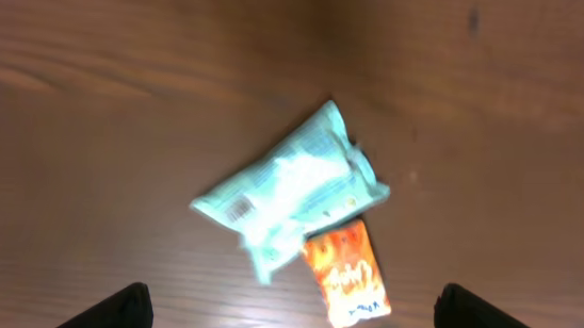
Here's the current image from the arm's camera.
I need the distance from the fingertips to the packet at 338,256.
6.6 inches.

